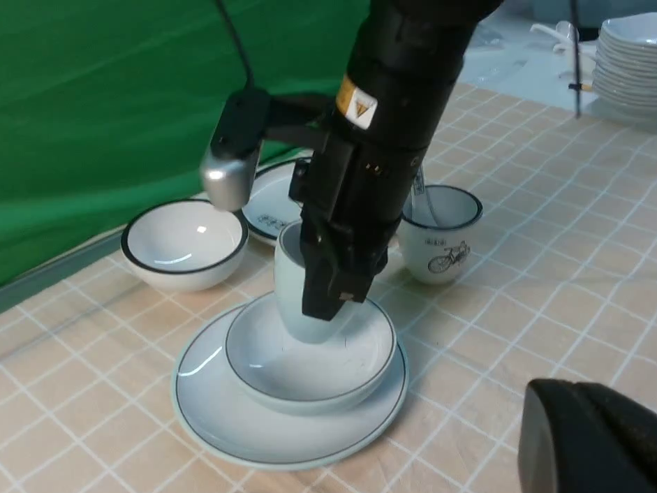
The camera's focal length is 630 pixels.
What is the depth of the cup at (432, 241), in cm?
59.2
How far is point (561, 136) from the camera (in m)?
0.84
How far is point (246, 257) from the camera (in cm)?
64.0
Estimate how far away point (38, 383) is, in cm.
51.0
